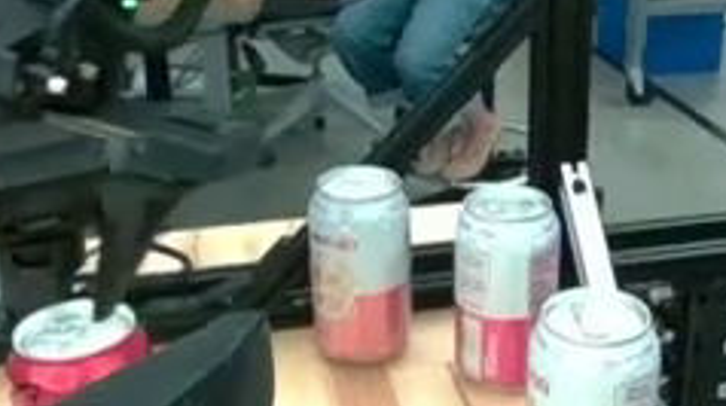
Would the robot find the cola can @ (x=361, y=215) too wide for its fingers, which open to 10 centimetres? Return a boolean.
false
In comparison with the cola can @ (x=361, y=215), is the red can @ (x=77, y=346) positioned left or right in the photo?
left
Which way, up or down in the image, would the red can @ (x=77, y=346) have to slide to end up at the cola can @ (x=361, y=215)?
up
